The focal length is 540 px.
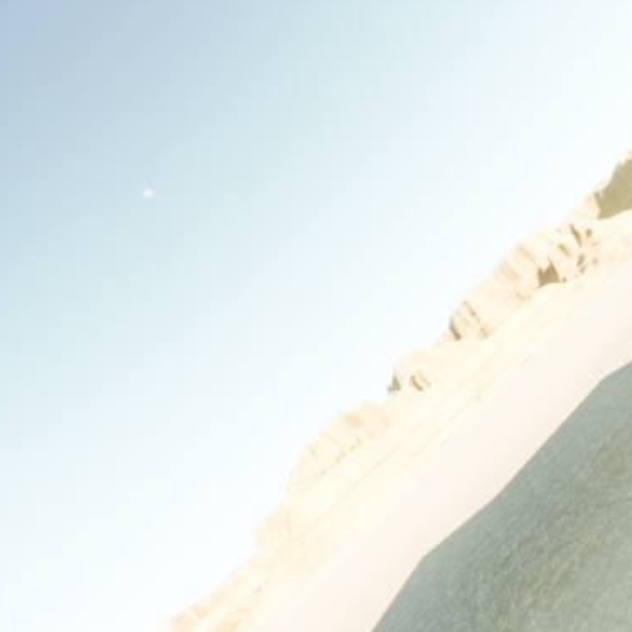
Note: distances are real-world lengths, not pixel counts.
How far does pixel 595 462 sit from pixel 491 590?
397 cm

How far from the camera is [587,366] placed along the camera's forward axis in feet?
88.3

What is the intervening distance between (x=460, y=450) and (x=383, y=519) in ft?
50.3

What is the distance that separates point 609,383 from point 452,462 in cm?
3065

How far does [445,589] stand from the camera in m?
15.0

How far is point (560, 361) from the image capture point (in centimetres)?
4154

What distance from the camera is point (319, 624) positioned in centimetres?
3206

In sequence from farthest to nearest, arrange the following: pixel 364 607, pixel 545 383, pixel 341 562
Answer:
pixel 341 562
pixel 545 383
pixel 364 607

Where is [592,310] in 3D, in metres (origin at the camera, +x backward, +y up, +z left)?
(-60.06, 0.65, -33.03)

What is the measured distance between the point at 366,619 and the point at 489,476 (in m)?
8.06

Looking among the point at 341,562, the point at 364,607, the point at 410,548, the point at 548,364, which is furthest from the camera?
the point at 341,562

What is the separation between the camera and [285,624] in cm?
5355

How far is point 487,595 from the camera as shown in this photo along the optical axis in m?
11.6

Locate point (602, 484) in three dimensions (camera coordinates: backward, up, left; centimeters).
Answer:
(-1103, -360, -620)

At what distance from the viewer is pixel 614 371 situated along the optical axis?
65.0 feet

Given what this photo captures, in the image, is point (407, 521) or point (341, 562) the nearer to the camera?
point (407, 521)

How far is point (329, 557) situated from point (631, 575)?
219ft

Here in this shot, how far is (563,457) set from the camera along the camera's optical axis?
1569 centimetres

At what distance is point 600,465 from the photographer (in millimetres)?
12111

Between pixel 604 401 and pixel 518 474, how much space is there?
4.27 meters

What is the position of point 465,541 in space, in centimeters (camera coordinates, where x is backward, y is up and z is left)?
(-1760, -737, -506)

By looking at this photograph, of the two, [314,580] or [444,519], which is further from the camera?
[314,580]
